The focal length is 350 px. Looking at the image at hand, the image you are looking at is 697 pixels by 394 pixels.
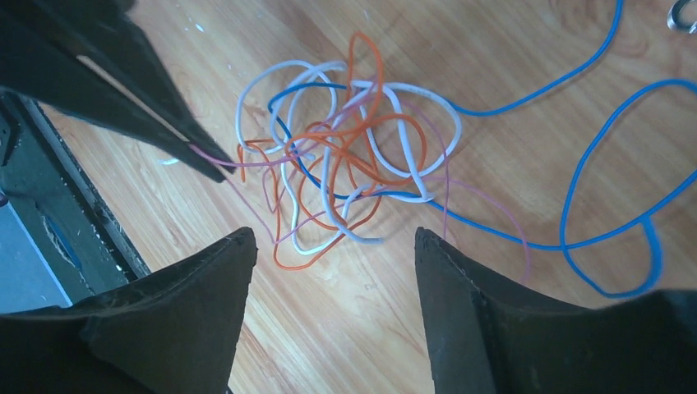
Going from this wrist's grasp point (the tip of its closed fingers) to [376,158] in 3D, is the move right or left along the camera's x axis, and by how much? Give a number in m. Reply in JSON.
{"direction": "right", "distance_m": 0.024}

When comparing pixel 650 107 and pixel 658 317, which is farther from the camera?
pixel 650 107

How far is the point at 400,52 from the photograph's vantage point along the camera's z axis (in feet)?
0.602

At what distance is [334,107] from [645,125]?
14.6cm

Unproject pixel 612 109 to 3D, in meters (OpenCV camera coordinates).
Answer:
(0.113, -0.036, 0.147)

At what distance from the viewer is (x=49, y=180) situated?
1.264 ft

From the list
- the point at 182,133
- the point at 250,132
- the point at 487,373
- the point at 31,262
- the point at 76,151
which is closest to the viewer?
the point at 487,373

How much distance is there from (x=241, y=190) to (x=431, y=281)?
0.179 meters

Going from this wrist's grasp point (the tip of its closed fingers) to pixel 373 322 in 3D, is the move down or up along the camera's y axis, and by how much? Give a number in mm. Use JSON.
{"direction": "down", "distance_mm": 64}

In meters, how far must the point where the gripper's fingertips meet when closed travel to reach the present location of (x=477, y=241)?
0.083

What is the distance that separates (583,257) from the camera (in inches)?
6.40

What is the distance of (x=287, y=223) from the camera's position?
243 mm

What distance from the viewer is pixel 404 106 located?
18.8 centimetres

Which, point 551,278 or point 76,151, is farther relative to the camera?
point 76,151

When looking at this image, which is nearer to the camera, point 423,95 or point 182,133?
point 182,133

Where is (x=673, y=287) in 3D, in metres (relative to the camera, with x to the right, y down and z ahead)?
(0.140, 0.040, 0.149)

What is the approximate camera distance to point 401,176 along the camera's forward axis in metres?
0.197

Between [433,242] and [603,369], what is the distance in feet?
0.254

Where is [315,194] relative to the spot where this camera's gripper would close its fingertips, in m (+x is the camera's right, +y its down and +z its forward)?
(-0.013, -0.018, 0.078)

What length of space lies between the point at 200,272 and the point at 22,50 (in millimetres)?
75

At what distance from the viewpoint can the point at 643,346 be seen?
0.037 metres

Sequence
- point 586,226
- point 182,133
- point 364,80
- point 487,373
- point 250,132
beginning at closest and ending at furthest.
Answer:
point 487,373 < point 182,133 < point 586,226 < point 364,80 < point 250,132

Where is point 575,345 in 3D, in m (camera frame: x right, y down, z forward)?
(0.031, 0.020, 0.047)

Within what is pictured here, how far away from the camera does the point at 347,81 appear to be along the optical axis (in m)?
0.201

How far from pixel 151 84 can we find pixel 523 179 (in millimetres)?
162

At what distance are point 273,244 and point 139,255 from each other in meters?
0.176

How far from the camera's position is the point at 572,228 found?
16.2cm
